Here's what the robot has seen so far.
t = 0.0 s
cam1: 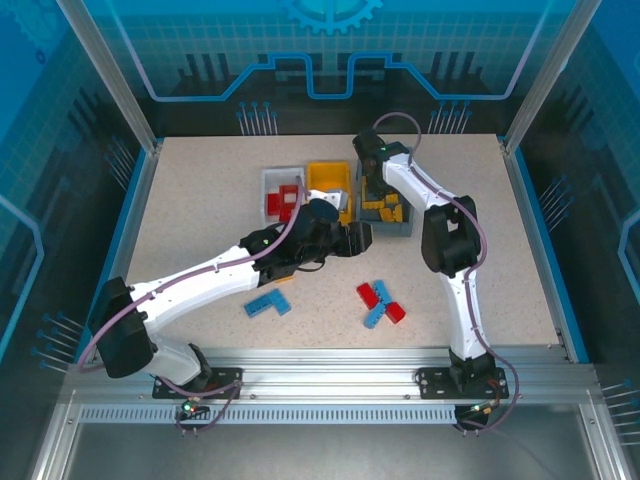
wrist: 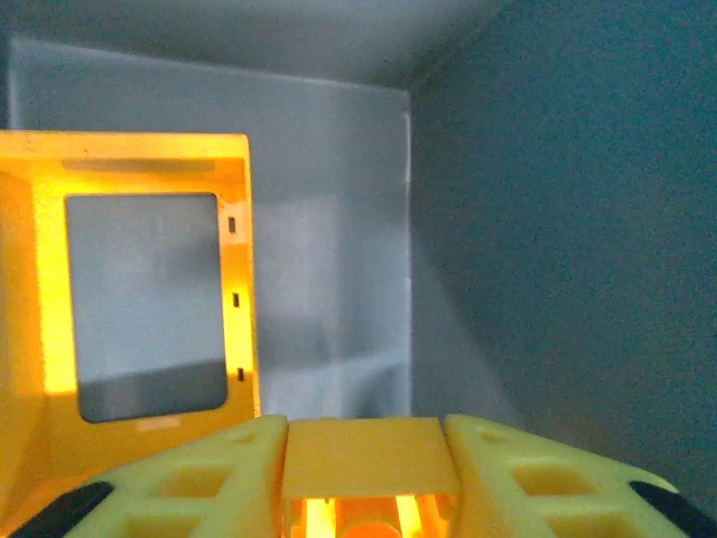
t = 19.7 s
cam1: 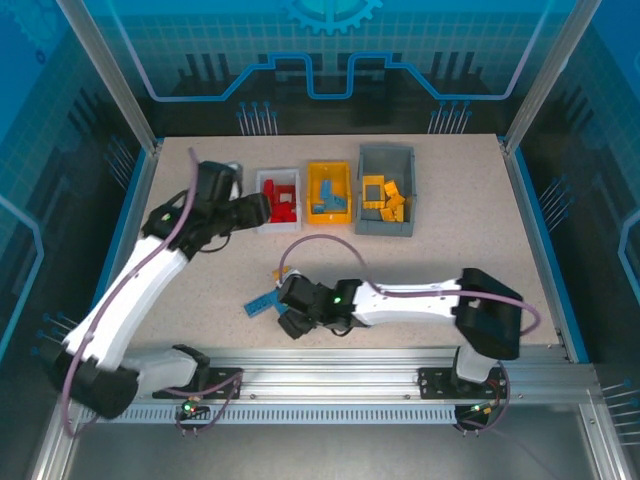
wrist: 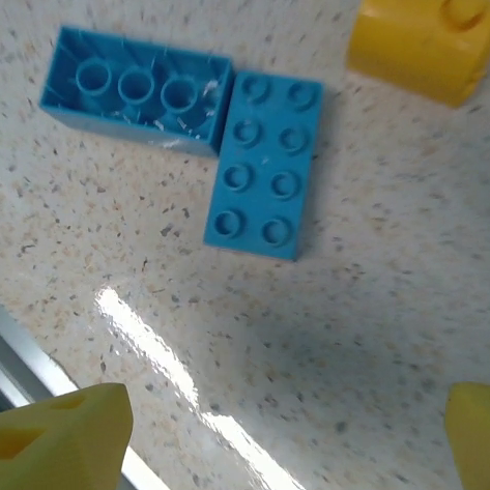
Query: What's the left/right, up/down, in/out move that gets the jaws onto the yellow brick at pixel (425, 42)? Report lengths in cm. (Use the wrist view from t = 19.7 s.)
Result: 4.6 cm right, 7.6 cm up, 8.3 cm forward
